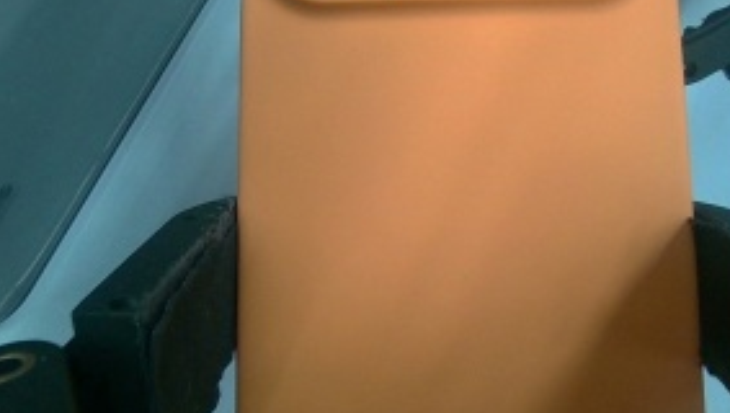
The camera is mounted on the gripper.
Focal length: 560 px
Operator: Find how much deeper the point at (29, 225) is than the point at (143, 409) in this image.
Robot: Approximately 93 mm.
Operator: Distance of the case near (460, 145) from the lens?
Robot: Approximately 82 mm.
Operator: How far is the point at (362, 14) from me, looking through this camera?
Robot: Approximately 84 mm.
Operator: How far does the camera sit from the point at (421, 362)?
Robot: Approximately 81 mm.
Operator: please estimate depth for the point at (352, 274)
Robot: Approximately 83 mm.
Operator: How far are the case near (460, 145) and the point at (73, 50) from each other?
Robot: Approximately 132 mm.
